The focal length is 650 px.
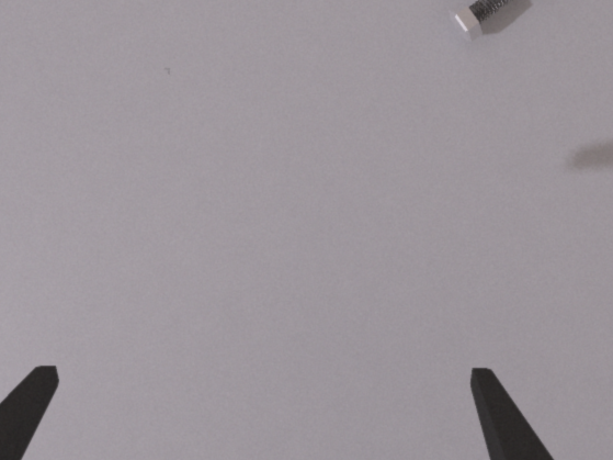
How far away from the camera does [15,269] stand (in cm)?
21.2

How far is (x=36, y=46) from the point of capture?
0.670 ft

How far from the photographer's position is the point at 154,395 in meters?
0.210

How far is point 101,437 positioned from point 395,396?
0.097 m

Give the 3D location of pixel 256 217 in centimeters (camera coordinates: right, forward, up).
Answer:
(-1.5, 19.9, 0.4)

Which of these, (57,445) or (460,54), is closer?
(460,54)

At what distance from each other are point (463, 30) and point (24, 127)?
136 mm

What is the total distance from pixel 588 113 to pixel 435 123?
0.042 metres

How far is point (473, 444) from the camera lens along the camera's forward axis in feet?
0.644

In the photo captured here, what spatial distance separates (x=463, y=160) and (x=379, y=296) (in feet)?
0.154

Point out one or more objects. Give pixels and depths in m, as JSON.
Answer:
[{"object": "bolt", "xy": [489, 4], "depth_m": 0.177}]

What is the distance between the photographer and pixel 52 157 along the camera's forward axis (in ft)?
0.679

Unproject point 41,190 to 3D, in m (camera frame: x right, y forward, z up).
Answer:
(-0.084, 0.208, 0.012)

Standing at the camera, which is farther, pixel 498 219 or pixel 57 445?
pixel 57 445

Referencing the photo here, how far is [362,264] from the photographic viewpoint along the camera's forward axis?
7.72 inches

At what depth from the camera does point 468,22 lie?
176mm

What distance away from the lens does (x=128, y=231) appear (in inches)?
8.09
